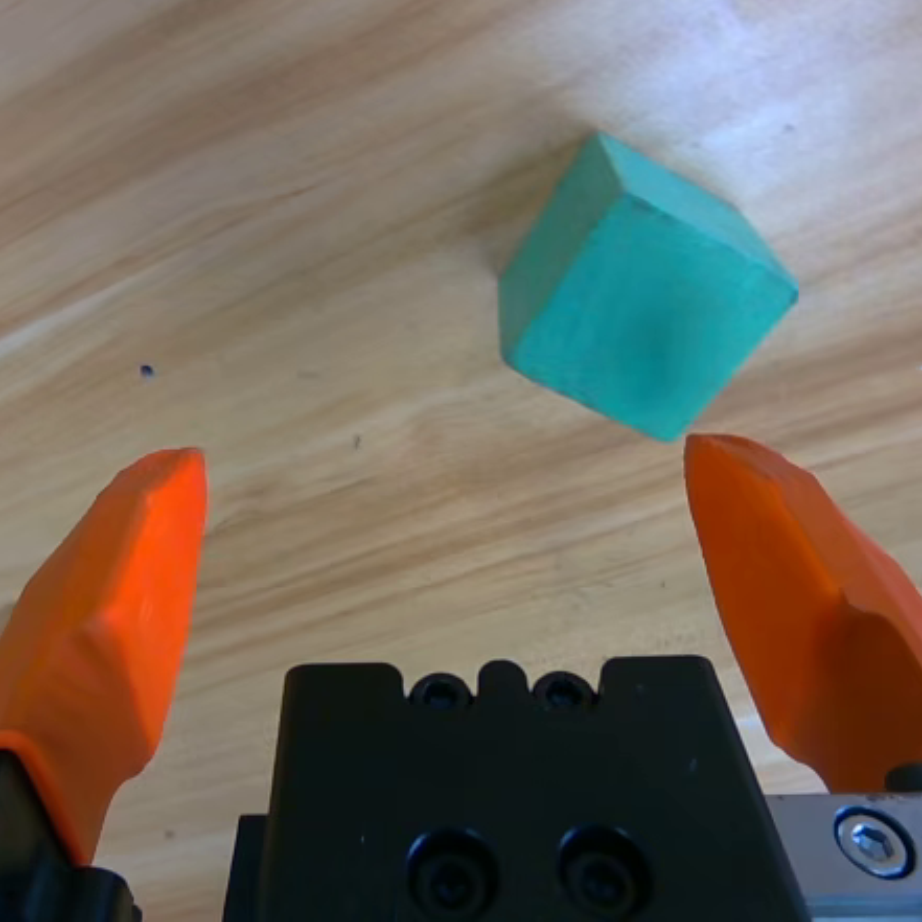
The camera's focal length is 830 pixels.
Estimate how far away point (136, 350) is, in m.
0.212
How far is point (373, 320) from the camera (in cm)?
20.3
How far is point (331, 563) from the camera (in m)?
0.249
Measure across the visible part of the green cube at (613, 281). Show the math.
Actual size ≈ 5.2 cm
Edge pixels: (531, 230), (742, 361)
Size in pixels = √((742 - 531)² + (361 - 230)²) = 248 px
